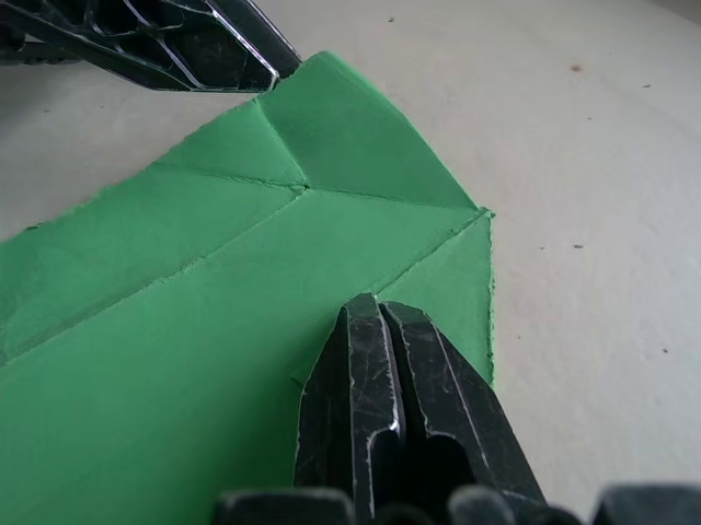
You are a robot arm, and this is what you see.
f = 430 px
**Okay, point (586, 432) versus point (578, 176): which one's closer to the camera?**
point (586, 432)

**Guess how far point (256, 190) is from the lens. Report lengths in inches. A rough figure will do.**
5 inches

**Point (464, 221) to point (575, 395), how far? Report lengths in inches. A rough figure will do.**
2 inches

**Tell me how far into the scene point (34, 286) sits, measured from the camera. Report lengths in inches. A rough figure will do.**
4 inches

**What's the camera's distance to point (575, 395)? Report lengths in inches. A rough figure will do.**
4 inches

